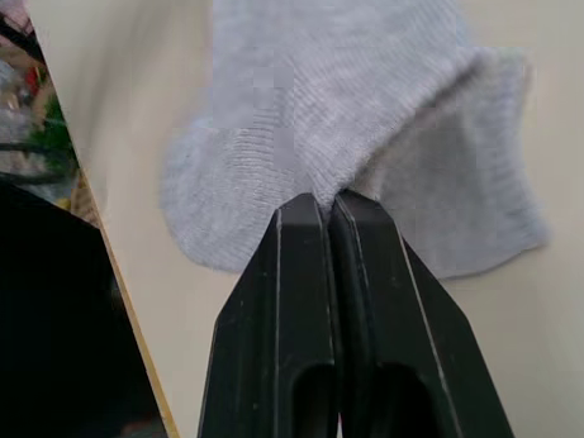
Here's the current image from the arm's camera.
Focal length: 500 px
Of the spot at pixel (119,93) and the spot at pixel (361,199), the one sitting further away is the spot at pixel (119,93).
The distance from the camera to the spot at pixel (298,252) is 6.9 centimetres.
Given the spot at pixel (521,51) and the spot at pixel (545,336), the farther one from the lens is the spot at pixel (521,51).
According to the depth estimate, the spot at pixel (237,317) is 6.4 centimetres from the camera.
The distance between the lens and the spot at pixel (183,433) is 19.5 centimetres.
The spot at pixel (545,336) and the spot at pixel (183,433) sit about 13.5 centimetres from each other.
